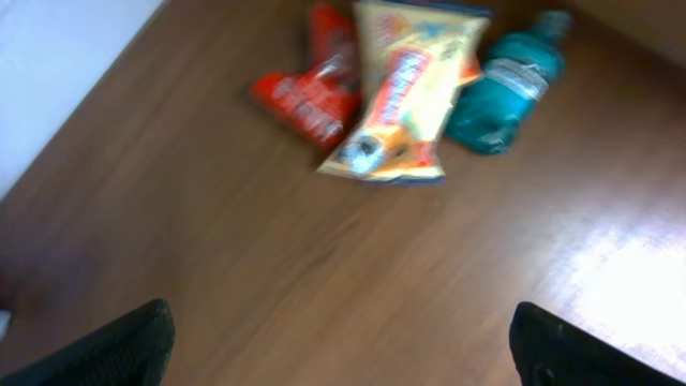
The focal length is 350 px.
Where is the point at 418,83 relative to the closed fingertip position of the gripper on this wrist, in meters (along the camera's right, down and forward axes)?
(0.085, -0.152, 0.279)

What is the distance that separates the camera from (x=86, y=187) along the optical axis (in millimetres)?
490

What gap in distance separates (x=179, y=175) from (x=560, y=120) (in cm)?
48.9

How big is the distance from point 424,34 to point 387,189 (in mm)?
178

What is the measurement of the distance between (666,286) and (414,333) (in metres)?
0.28

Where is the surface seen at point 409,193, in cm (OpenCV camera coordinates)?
(8.5, 0.2, 42.5)

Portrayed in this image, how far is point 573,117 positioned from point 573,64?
0.07 meters

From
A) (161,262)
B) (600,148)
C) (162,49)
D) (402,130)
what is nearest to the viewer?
(402,130)

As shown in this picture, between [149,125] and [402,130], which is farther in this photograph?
[149,125]

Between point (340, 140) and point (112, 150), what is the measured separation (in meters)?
0.33

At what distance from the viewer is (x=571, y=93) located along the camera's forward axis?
41.4 centimetres

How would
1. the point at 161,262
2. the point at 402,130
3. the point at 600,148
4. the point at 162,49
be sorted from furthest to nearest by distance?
the point at 162,49, the point at 161,262, the point at 600,148, the point at 402,130

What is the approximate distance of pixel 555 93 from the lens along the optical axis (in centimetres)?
41.7

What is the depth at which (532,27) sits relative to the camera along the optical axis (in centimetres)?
41.5

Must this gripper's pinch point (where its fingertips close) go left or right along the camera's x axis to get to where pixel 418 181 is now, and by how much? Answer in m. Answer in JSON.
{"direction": "right", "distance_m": 0.092}

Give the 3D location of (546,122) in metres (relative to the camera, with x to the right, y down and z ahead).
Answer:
(0.247, -0.083, 0.414)

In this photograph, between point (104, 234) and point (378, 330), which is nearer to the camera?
point (378, 330)

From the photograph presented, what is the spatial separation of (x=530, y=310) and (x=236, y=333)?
16.29 inches

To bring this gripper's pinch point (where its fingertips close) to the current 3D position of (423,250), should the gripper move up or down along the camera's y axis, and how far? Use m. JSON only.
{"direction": "down", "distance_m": 0.035}

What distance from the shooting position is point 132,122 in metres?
0.49

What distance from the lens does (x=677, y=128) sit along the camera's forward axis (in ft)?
1.29

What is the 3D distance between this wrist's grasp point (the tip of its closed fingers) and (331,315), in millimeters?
343

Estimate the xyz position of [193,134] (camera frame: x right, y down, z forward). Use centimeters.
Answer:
(-20.1, -7.9, 47.7)

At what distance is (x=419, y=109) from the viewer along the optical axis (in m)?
0.38

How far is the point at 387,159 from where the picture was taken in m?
0.37

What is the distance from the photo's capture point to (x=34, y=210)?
496mm

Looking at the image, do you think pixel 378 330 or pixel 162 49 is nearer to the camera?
pixel 378 330
